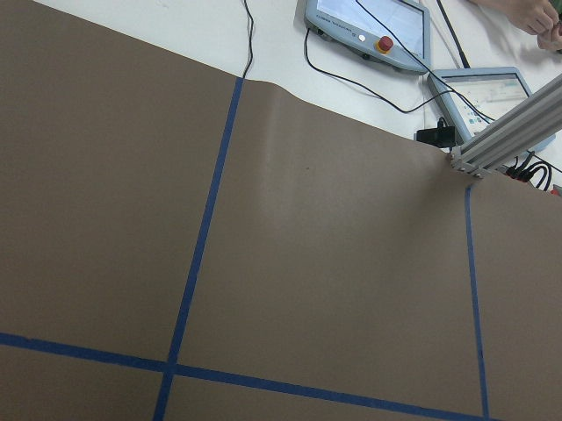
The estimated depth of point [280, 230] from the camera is 51.5 cm.
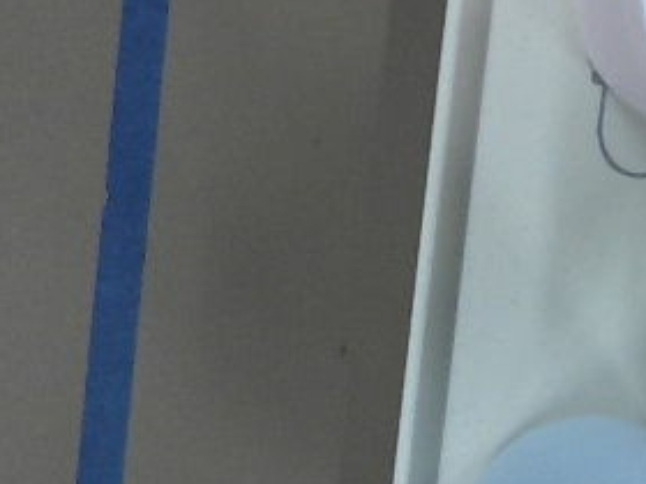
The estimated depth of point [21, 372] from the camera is 24.6 cm.
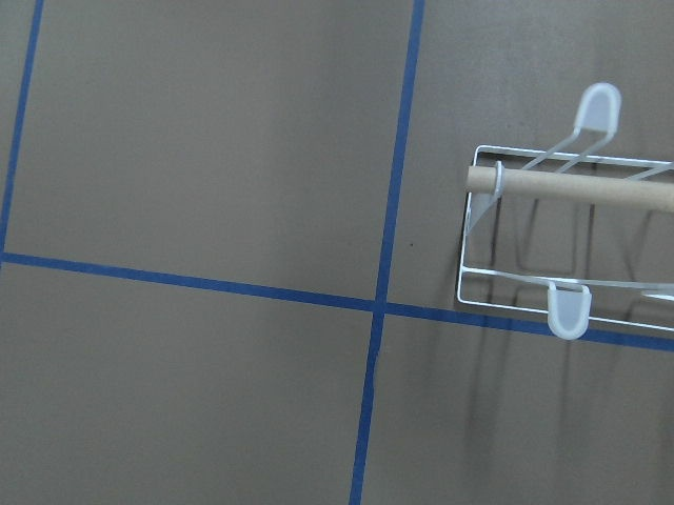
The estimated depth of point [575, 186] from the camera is 23.6 cm.
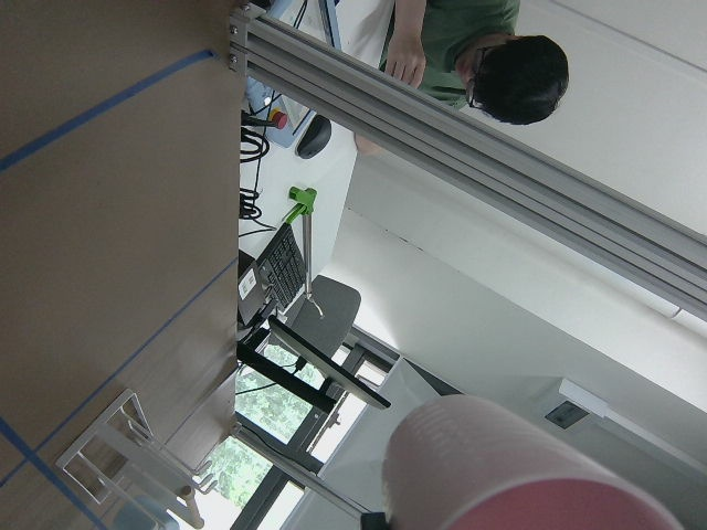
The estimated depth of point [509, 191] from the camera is 47.9 cm.
